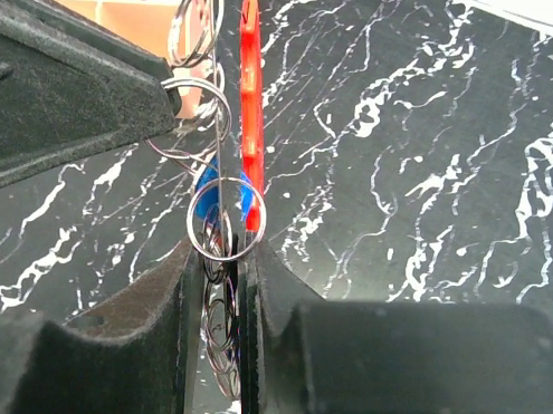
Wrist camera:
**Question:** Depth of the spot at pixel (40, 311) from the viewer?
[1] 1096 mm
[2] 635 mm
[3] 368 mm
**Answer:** 3

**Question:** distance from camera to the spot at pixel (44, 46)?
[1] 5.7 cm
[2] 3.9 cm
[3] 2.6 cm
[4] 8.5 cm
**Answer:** 4

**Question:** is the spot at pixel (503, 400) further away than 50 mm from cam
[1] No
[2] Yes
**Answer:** 1

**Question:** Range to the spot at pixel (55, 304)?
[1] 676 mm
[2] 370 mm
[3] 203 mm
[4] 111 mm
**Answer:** 2

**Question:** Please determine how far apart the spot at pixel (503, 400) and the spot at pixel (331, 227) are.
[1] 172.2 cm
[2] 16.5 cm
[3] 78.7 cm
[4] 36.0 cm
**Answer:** 4

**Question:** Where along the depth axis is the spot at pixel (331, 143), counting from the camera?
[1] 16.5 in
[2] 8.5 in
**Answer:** 1

